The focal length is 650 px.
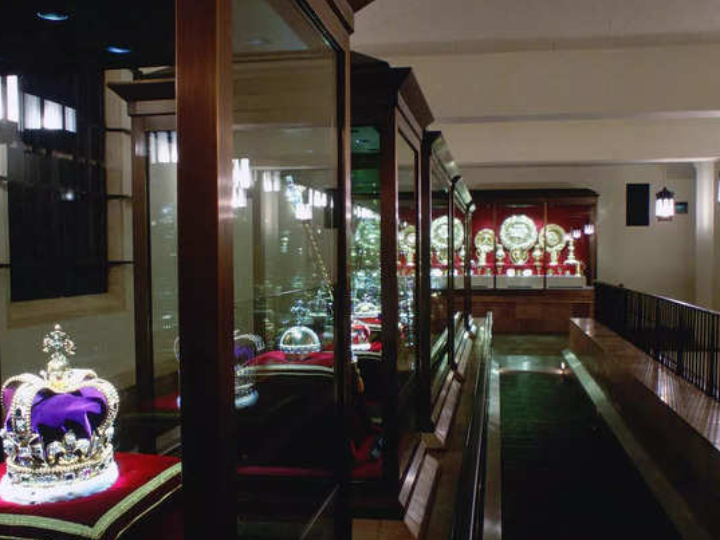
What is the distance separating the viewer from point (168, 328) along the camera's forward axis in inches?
126

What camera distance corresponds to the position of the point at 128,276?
20.2ft

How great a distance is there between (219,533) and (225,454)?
0.13 meters

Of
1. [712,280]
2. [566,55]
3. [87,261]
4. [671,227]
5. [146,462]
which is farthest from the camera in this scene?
[671,227]

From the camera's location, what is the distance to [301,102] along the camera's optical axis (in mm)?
2109

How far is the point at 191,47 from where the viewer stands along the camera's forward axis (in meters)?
1.04

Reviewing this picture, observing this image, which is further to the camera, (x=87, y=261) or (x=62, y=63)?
(x=87, y=261)

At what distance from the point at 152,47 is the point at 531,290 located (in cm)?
1333

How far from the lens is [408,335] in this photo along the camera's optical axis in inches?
160

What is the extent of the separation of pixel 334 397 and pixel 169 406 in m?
1.63

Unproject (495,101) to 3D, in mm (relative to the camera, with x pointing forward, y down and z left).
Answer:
(6964, -1788, -1431)

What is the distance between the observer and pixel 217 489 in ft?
3.52

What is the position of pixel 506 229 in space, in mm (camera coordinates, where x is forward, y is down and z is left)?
(17185, -1050, -3817)

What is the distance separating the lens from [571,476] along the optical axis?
18.4 feet

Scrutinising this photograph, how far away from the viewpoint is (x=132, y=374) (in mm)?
5812

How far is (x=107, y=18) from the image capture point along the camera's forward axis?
200 cm

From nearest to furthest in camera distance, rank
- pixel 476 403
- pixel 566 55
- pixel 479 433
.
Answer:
1. pixel 479 433
2. pixel 476 403
3. pixel 566 55

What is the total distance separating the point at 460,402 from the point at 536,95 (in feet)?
11.0

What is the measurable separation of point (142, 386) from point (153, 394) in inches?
3.0

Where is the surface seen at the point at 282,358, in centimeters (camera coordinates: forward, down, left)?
(262, 36, 31)

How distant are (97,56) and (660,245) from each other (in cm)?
1694

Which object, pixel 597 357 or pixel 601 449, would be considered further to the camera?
pixel 597 357
